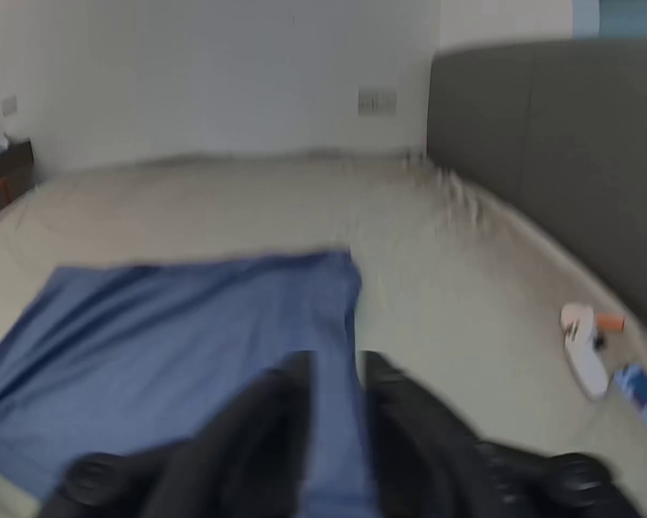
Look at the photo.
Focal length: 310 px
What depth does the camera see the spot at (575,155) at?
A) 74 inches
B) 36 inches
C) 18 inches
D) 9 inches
C)
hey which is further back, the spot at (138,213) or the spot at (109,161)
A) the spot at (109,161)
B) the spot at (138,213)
A)
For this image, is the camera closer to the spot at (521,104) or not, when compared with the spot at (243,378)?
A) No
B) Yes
A)
